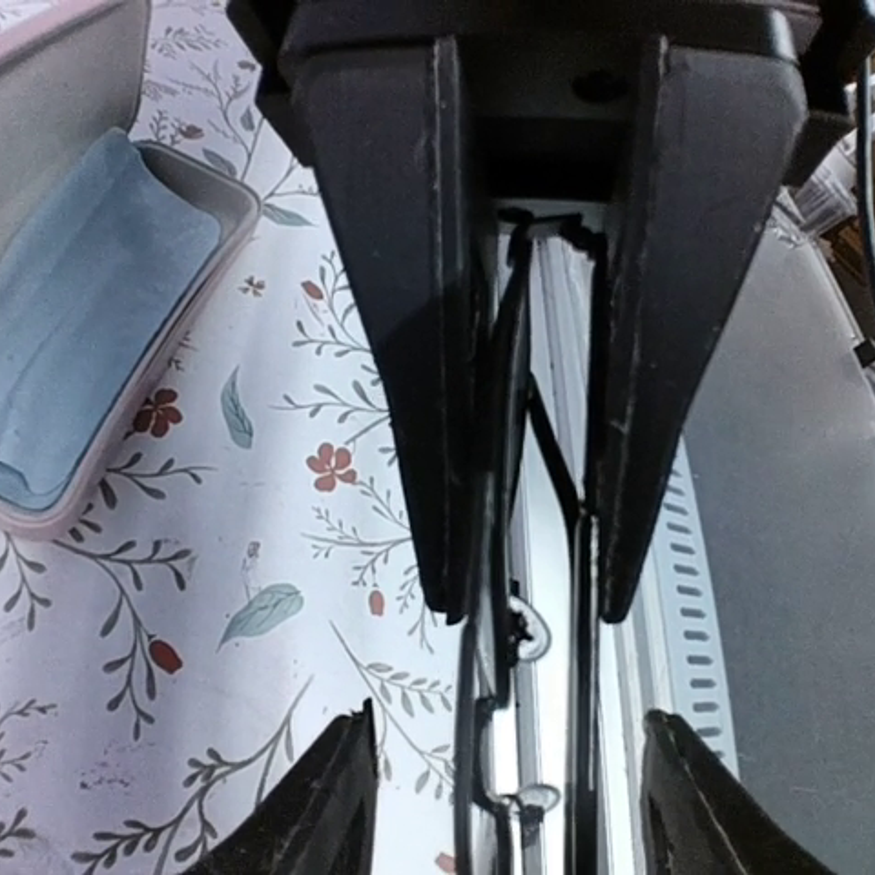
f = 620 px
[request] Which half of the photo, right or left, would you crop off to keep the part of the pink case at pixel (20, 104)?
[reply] right
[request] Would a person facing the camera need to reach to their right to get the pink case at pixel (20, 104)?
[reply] yes
